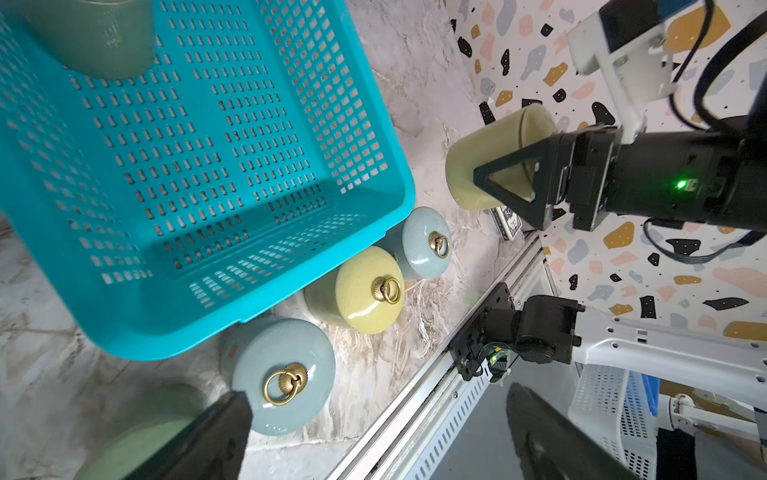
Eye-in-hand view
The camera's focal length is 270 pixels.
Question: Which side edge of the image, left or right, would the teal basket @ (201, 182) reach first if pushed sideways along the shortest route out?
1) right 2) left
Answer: 2

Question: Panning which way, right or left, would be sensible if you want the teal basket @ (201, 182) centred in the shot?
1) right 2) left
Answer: 2

